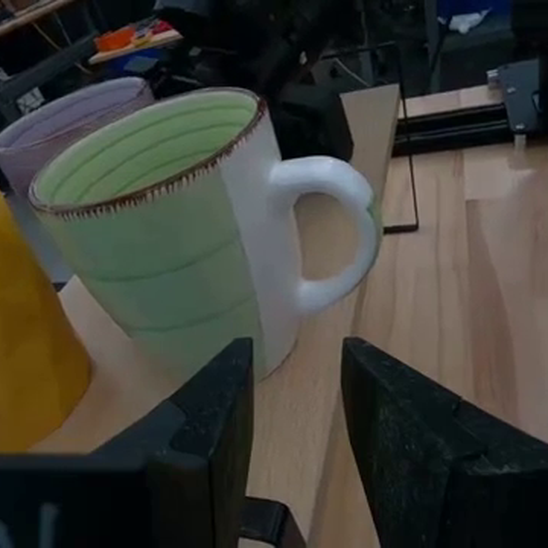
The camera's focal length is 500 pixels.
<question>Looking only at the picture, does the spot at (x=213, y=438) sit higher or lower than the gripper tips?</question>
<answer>Lower</answer>
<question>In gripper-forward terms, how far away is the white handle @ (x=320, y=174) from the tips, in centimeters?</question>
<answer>6.4</answer>
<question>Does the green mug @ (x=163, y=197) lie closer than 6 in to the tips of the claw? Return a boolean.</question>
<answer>True</answer>
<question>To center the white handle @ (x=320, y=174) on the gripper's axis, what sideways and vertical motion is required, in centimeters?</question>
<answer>right by 0.9 and up by 3.3</answer>
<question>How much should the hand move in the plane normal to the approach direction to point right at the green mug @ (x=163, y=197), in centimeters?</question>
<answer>left by 3.8 and up by 2.9</answer>
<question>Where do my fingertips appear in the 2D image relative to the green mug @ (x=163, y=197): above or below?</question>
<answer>Below</answer>
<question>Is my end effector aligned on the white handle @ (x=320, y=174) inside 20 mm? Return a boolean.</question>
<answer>False</answer>
